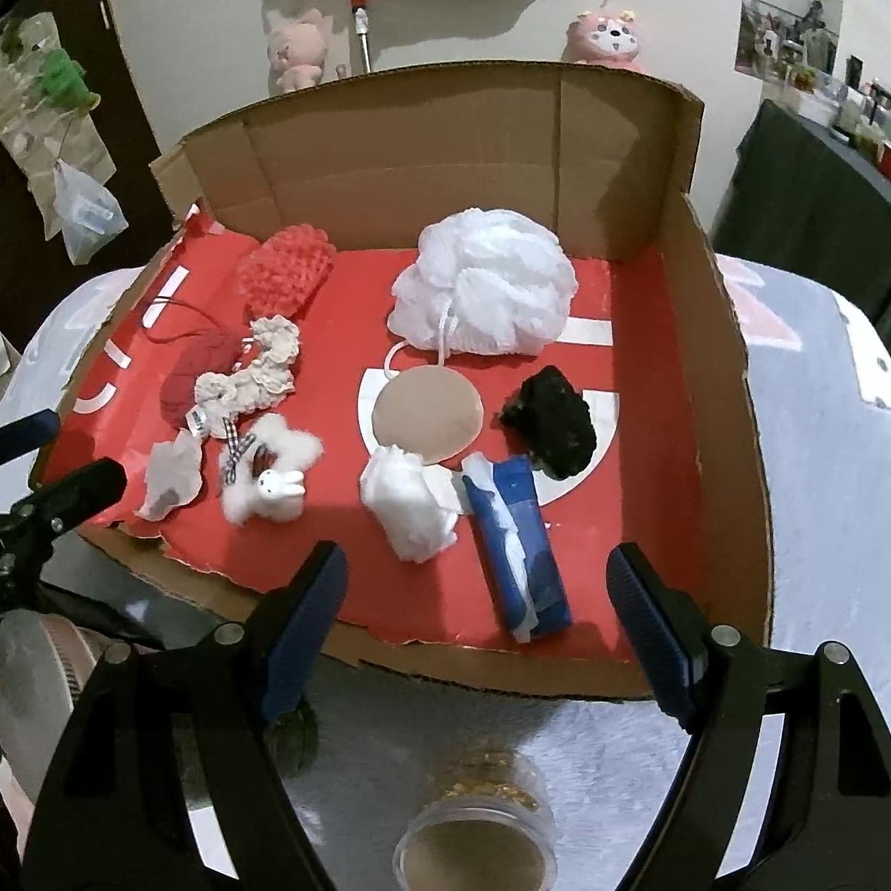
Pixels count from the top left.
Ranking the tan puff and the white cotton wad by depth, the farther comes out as the tan puff.
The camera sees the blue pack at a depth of 6 inches.
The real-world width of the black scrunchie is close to 2 inches.
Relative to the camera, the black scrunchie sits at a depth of 7 inches.
